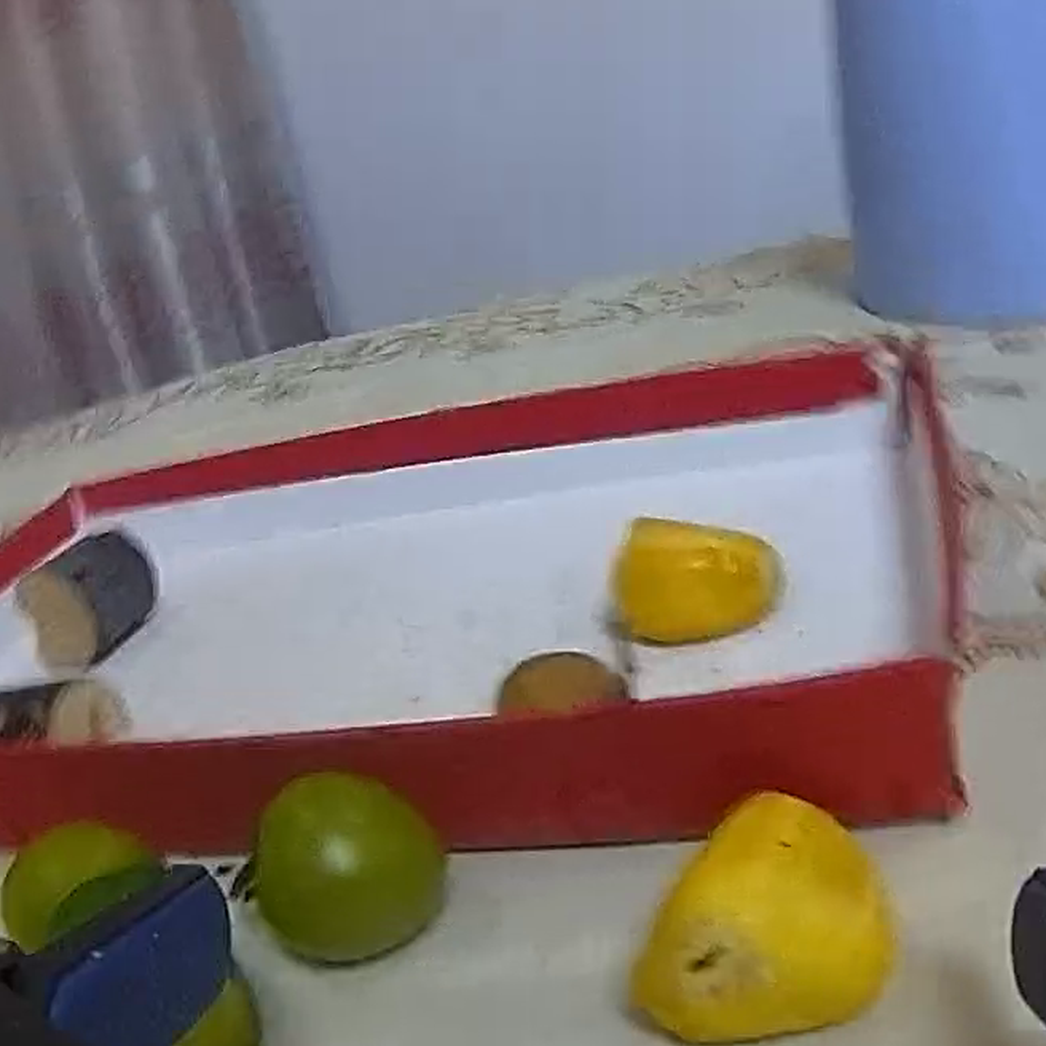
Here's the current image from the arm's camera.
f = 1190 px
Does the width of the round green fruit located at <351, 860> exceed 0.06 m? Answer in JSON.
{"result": false}

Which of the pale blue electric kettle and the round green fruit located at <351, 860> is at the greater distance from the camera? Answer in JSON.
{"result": "pale blue electric kettle"}

